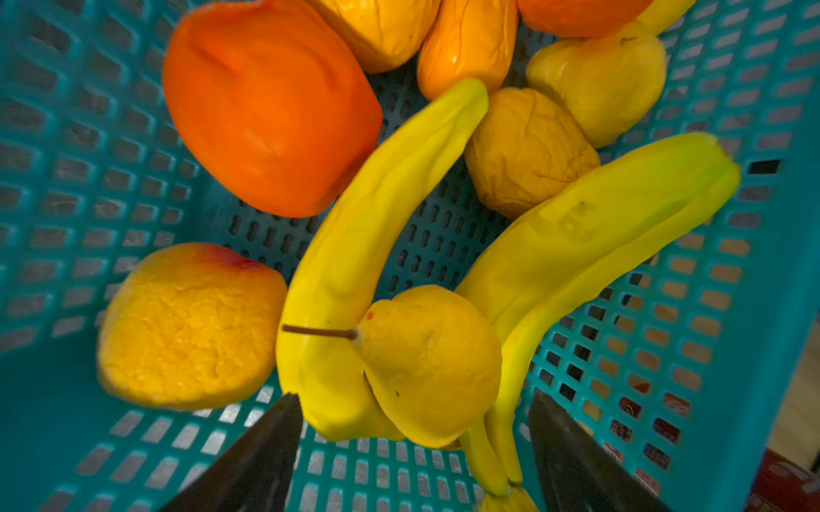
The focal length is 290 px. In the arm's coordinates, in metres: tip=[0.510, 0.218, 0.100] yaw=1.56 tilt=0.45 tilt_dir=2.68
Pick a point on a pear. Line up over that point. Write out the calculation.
Pear: at (430, 363)
Going straight down, the gripper lands at: (409, 407)
Error right in the picture ~ 0.007 m
Error up in the picture ~ 0.014 m
Picture right, in the arm's axes = (cos(yaw), sin(yaw)) = (cos(1.56), sin(1.56)) = (0.011, 1.000)
Picture up, in the arm's axes = (-sin(yaw), cos(yaw)) = (-1.000, 0.011)
Move = error right * picture right + error up * picture up = 0.007 * (0.011, 1.000) + 0.014 * (-1.000, 0.011) = (-0.014, 0.007) m
Goal = tip + move = (0.510, 0.218) + (-0.014, 0.007) = (0.496, 0.225) m
Distance to move = sqrt((-0.014)**2 + 0.007**2) = 0.016 m
Lined up before the move (within 0.02 m)? 0.016 < 0.02, so yes
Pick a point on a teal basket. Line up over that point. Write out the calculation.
Teal basket: at (111, 186)
Going straight down, the gripper lands at: (409, 407)
Error right in the picture ~ -0.101 m
Error up in the picture ~ 0.070 m
Picture right, in the arm's axes = (cos(yaw), sin(yaw)) = (cos(1.56), sin(1.56)) = (0.011, 1.000)
Picture up, in the arm's axes = (-sin(yaw), cos(yaw)) = (-1.000, 0.011)
Move = error right * picture right + error up * picture up = -0.101 * (0.011, 1.000) + 0.070 * (-1.000, 0.011) = (-0.071, -0.100) m
Goal = tip + move = (0.510, 0.218) + (-0.071, -0.100) = (0.439, 0.118) m
Distance to move = sqrt((-0.071)**2 + (-0.100)**2) = 0.123 m
Lined up before the move (within 0.02 m)? 0.123 >= 0.02, so no
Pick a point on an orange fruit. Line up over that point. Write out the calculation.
Orange fruit: at (270, 106)
Going straight down, the gripper lands at: (409, 407)
Error right in the picture ~ -0.042 m
Error up in the picture ~ 0.092 m
Picture right, in the arm's axes = (cos(yaw), sin(yaw)) = (cos(1.56), sin(1.56)) = (0.011, 1.000)
Picture up, in the arm's axes = (-sin(yaw), cos(yaw)) = (-1.000, 0.011)
Move = error right * picture right + error up * picture up = -0.042 * (0.011, 1.000) + 0.092 * (-1.000, 0.011) = (-0.092, -0.041) m
Goal = tip + move = (0.510, 0.218) + (-0.092, -0.041) = (0.418, 0.177) m
Distance to move = sqrt((-0.092)**2 + (-0.041)**2) = 0.101 m
Lined up before the move (within 0.02 m)? 0.101 >= 0.02, so no
